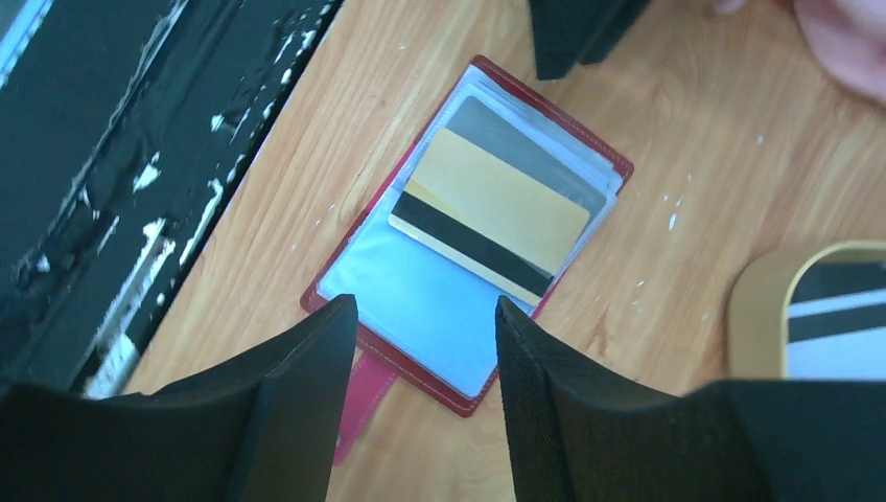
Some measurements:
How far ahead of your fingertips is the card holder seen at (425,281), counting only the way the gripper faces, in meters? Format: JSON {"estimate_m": 0.049}
